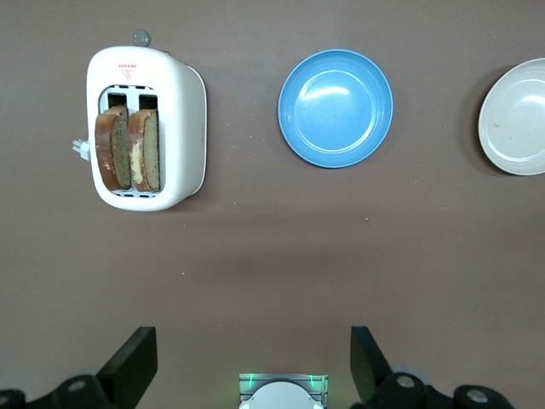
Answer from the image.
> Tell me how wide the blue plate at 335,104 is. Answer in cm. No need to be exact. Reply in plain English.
Around 20 cm across.
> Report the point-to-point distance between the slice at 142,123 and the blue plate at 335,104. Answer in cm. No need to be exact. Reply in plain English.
Straight line: 34 cm.
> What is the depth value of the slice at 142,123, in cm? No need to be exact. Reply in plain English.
Roughly 40 cm.
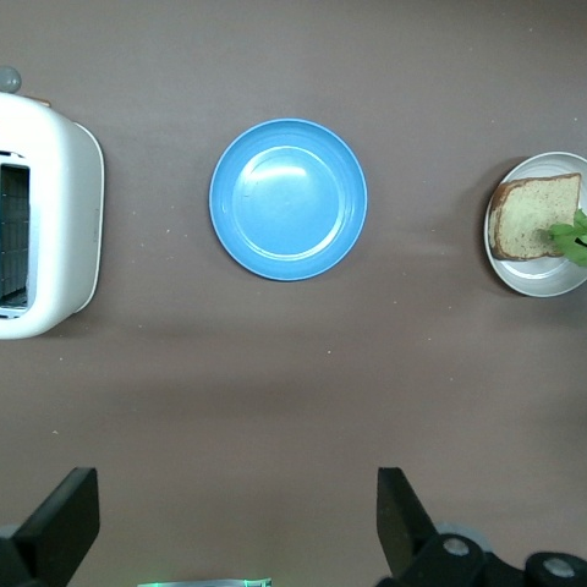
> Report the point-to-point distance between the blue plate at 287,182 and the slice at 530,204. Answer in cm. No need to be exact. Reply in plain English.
Straight line: 32 cm.
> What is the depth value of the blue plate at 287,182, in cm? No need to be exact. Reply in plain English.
Roughly 60 cm.
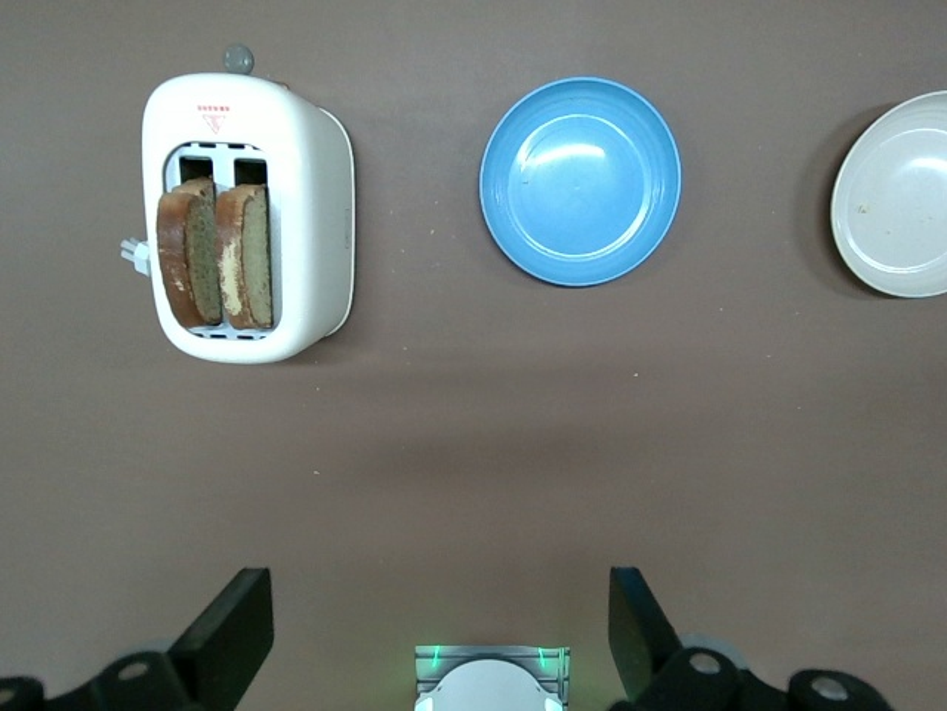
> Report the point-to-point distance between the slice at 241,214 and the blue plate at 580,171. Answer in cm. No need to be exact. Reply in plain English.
Straight line: 34 cm.
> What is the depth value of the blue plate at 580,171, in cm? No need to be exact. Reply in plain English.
Roughly 58 cm.
